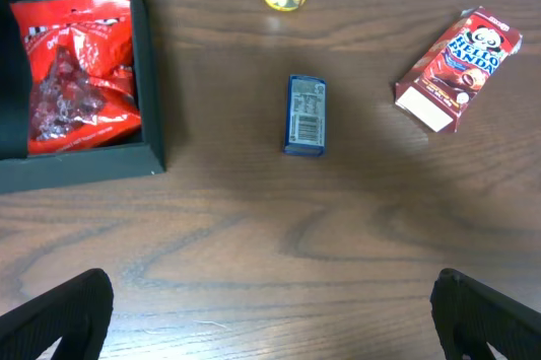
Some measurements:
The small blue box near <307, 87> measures 4 cm across.
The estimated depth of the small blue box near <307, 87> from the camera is 33 cm.
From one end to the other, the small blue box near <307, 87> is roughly 8 cm.
